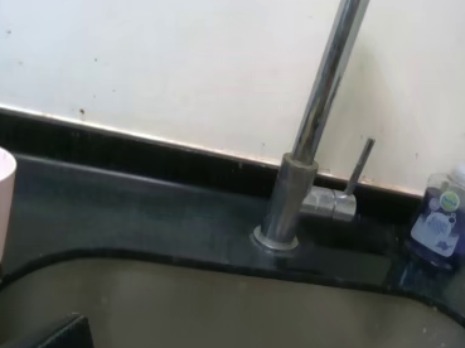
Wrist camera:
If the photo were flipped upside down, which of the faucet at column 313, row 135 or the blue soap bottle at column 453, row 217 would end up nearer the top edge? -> The blue soap bottle
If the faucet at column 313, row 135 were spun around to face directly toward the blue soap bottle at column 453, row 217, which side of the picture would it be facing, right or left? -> Right
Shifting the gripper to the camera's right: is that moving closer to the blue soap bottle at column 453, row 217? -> Yes
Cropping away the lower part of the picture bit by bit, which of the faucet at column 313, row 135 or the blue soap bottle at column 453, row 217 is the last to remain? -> The faucet
